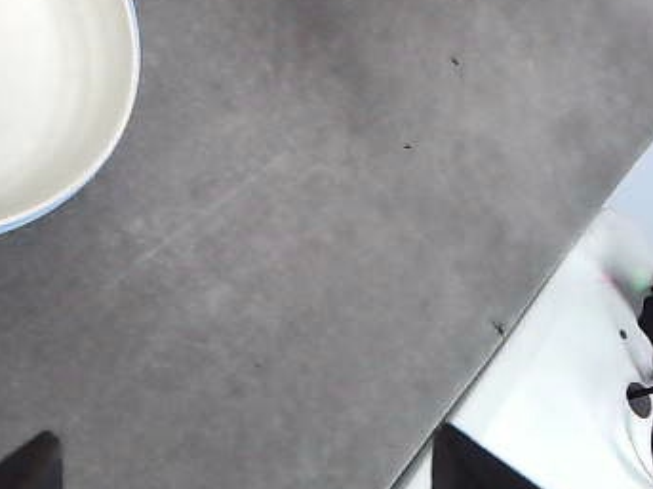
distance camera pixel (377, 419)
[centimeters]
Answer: 39.1 cm
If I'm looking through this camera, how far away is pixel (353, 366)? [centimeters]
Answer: 39.3 cm
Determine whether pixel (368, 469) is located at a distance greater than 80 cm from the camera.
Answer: No
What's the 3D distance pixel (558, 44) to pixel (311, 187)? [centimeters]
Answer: 25.7 cm
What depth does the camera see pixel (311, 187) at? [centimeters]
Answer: 41.4 cm
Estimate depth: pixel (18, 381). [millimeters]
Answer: 299 mm
